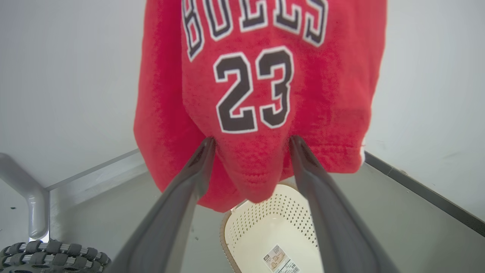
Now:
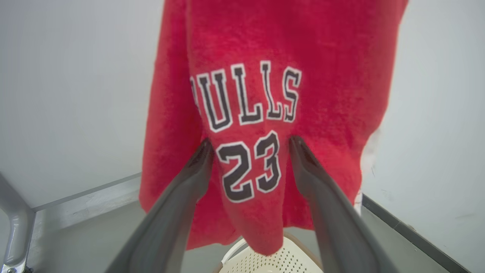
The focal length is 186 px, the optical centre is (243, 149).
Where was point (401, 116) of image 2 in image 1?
[392, 65]
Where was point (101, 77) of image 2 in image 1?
[89, 52]
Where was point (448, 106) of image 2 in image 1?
[436, 48]
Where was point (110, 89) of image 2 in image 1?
[99, 64]
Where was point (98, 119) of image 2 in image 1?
[93, 96]
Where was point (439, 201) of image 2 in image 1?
[429, 145]
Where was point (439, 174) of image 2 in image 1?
[429, 118]
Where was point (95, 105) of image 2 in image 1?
[87, 82]
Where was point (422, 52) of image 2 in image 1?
out of view
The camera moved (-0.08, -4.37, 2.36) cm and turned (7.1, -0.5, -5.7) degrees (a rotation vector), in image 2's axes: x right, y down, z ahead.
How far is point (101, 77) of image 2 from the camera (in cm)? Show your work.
Match in image 1: (89, 52)
Lens distortion: too large to triangulate
Estimated depth ≈ 49.8 cm
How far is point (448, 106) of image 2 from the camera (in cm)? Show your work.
Match in image 1: (436, 48)
Lens distortion: too large to triangulate
Estimated depth ≈ 47.0 cm
